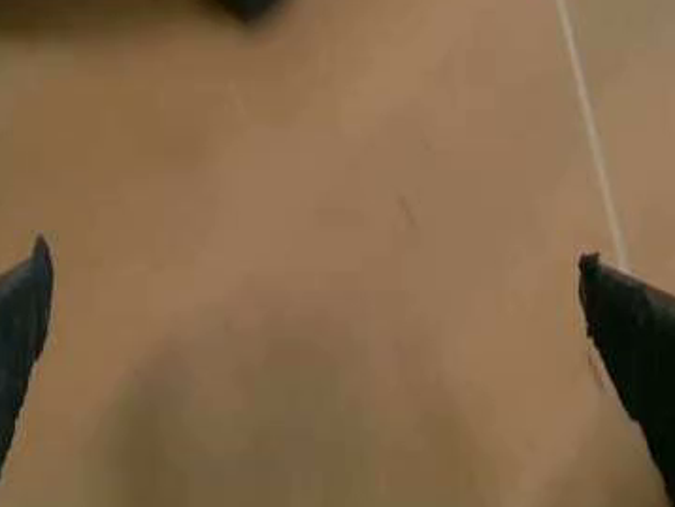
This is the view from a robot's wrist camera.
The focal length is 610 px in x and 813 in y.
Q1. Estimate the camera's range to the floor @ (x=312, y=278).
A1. approximately 27.9 cm

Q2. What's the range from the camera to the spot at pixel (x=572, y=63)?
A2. approximately 34.0 cm

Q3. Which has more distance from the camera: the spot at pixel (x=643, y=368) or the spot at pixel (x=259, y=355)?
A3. the spot at pixel (x=259, y=355)

